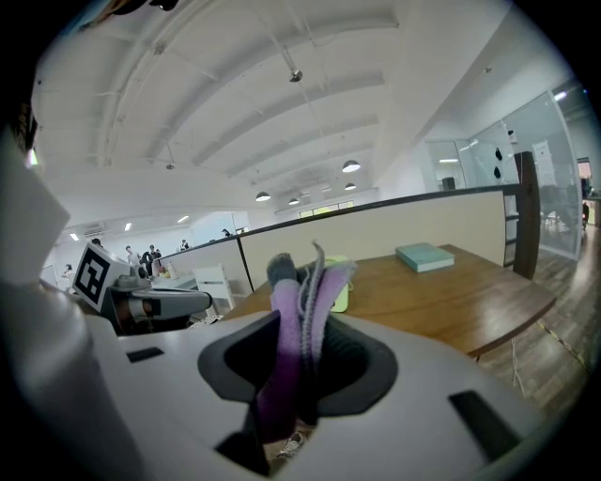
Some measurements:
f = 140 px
Looking at the point at column 397, row 158 and the point at column 218, row 193, what sits nearer the lens is the point at column 397, row 158.
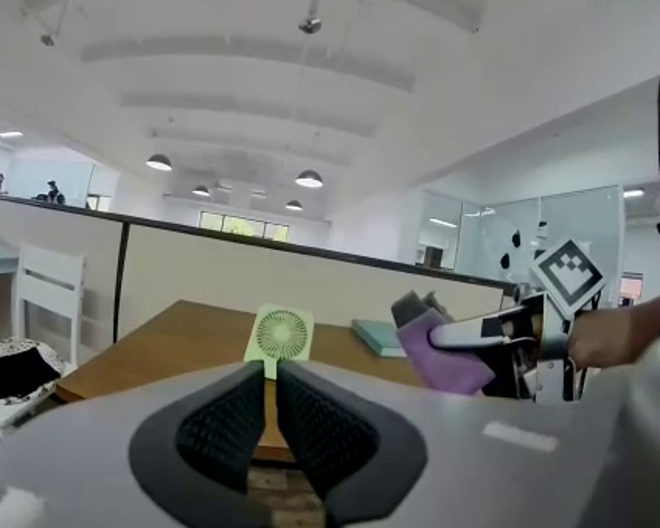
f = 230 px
Looking at the point at column 211, row 148 and the point at column 452, row 86, what sits nearer the lens is the point at column 452, row 86.
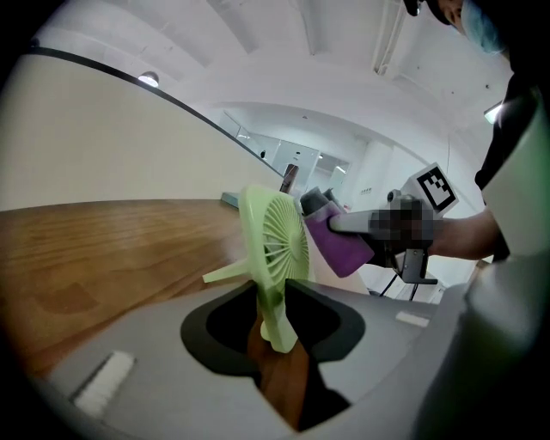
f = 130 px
Looking at the point at column 262, row 210 and the point at column 214, row 126, what sits nearer the lens is the point at column 262, row 210.
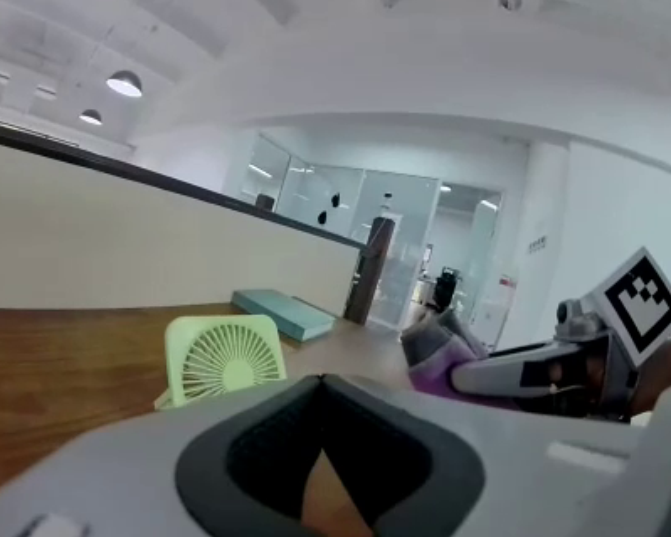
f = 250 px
Looking at the point at column 128, row 342 and the point at column 476, row 63, what sits nearer the lens is the point at column 128, row 342.
